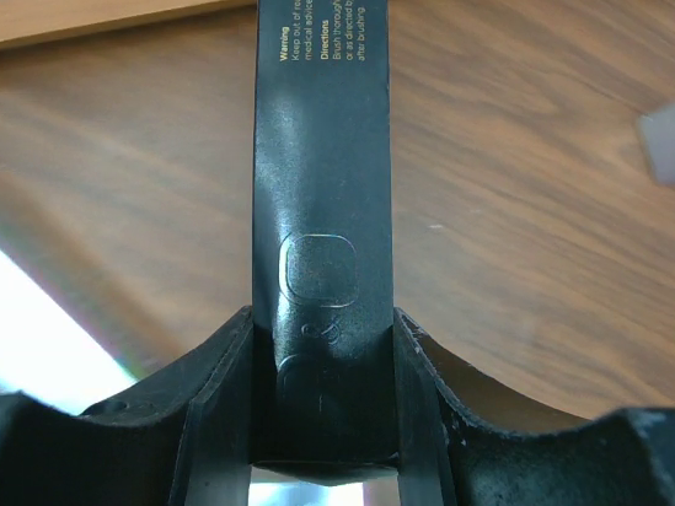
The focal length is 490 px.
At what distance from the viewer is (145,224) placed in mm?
239

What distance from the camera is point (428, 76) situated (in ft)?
0.83

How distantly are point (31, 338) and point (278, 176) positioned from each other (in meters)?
0.18

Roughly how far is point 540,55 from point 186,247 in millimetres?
211

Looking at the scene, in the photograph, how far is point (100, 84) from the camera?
0.794ft

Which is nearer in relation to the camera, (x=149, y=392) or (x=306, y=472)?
(x=149, y=392)

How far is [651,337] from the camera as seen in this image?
0.25 meters

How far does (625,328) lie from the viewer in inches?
9.91

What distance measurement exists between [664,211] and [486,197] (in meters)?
0.10

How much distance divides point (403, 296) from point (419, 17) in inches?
5.78

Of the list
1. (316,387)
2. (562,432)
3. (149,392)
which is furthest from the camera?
(316,387)

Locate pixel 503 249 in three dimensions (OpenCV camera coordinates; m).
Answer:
(0.085, -0.002, 0.250)

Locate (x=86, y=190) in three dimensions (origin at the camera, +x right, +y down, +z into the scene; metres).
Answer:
(-0.125, -0.031, 0.238)

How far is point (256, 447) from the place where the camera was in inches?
4.71

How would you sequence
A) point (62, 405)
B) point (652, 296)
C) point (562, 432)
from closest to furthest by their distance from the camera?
point (562, 432)
point (62, 405)
point (652, 296)

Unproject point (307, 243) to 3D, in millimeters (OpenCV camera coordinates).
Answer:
(-8, -2, 129)

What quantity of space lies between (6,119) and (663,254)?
0.34 m

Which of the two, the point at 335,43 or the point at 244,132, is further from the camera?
the point at 244,132

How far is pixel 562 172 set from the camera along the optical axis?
25.5 centimetres

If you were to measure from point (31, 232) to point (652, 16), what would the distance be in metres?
0.34

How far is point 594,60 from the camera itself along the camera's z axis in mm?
260

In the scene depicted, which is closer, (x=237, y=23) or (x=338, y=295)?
(x=338, y=295)

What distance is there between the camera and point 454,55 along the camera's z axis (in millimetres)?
255
